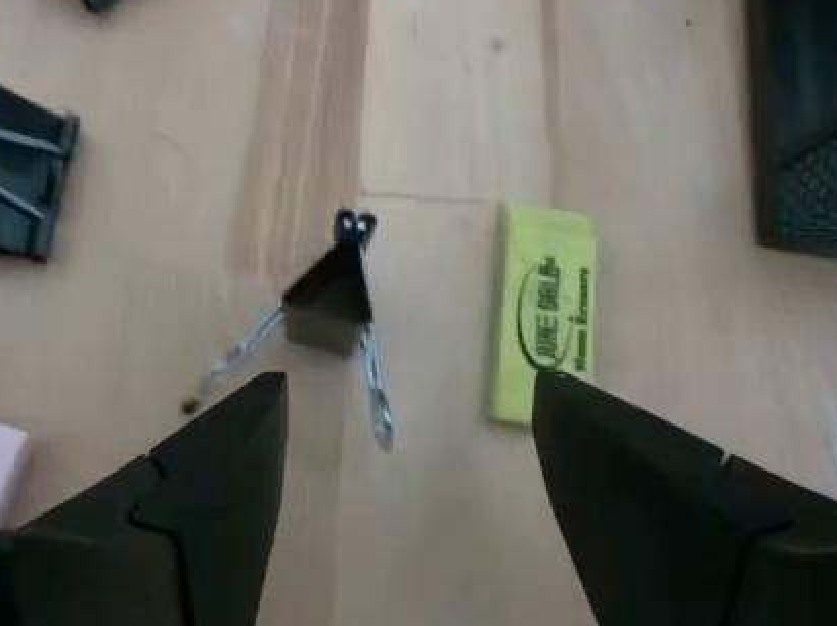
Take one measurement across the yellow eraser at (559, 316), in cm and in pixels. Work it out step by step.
True span ≈ 2.1 cm
Edge pixels: (498, 313), (594, 319)
Span in pixels = √((594 - 498)² + (319 - 313)²) = 96 px
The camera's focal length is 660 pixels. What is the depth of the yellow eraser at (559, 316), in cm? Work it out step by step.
Depth = focal length · true span / span in pixels = 660 · 2.1 / 96 = 14.4 cm
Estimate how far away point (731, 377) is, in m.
0.144
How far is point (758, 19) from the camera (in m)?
0.166
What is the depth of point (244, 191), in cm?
14.7
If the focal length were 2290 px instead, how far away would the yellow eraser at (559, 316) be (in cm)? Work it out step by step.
Depth = focal length · true span / span in pixels = 2290 · 2.1 / 96 = 50.1 cm
